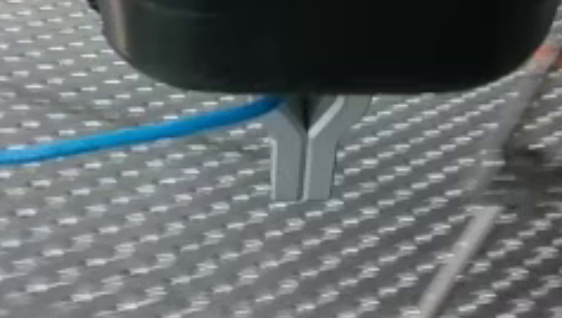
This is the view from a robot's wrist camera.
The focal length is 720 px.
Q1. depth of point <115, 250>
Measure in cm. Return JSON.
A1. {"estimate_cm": 33.9}

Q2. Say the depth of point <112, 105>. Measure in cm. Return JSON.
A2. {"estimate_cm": 41.0}

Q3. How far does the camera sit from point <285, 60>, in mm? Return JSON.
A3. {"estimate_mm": 89}

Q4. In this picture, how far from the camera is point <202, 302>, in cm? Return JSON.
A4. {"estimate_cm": 32.8}

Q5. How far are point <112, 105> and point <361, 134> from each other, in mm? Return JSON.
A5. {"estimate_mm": 150}

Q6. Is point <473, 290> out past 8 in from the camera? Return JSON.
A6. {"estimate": true}

